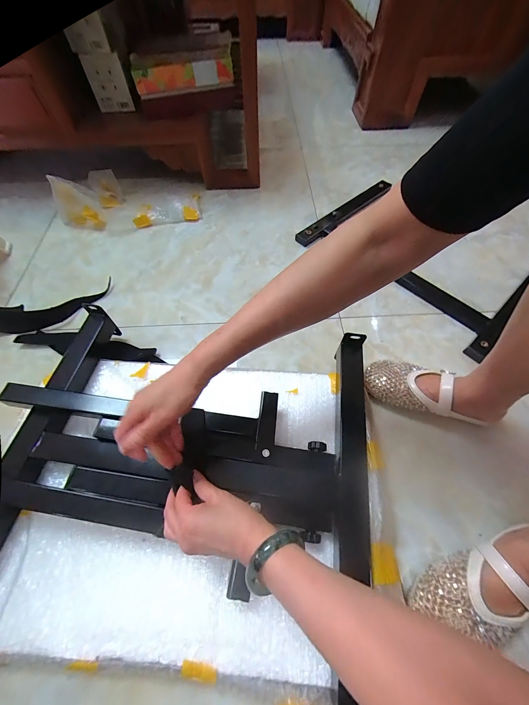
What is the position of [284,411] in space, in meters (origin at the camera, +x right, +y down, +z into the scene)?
(0.034, 0.104, 0.472)

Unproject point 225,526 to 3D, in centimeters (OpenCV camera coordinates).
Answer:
(-4.1, 18.4, 28.5)

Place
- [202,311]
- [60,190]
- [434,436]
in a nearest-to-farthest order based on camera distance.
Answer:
[434,436] < [202,311] < [60,190]

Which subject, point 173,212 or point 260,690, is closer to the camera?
point 260,690

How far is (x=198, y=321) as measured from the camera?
620 millimetres

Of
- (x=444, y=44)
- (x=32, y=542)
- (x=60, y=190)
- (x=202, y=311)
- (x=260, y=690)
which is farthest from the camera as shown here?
(x=444, y=44)

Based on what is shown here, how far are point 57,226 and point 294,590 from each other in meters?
1.005

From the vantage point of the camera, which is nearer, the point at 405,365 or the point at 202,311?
the point at 405,365

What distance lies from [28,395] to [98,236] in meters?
0.539

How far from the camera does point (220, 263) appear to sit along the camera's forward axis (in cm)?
71.2

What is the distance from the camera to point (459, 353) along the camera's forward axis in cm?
57.2

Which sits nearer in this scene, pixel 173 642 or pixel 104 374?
pixel 173 642

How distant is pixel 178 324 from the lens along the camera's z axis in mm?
616

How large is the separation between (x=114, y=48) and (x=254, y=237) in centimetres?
59.4

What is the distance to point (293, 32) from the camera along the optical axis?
64.64 inches

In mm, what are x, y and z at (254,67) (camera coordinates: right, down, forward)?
(-26, -702, 662)

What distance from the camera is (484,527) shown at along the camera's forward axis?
1.375 feet

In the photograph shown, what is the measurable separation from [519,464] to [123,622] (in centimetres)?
65.9

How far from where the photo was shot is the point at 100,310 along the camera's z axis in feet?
1.705

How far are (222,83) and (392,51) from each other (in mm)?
627

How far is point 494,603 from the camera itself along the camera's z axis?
0.341m

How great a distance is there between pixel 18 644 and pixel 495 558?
0.618m

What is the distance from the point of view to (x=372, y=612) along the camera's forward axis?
202mm
